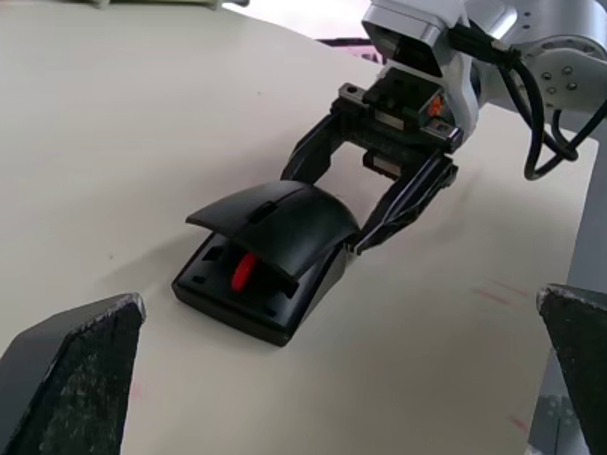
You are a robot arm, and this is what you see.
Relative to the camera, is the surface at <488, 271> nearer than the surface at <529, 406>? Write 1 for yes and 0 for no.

0

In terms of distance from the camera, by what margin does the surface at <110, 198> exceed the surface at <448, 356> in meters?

0.058

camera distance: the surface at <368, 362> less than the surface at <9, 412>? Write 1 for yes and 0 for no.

0

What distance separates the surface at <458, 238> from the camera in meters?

0.370

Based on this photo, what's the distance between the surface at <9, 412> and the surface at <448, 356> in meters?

0.221

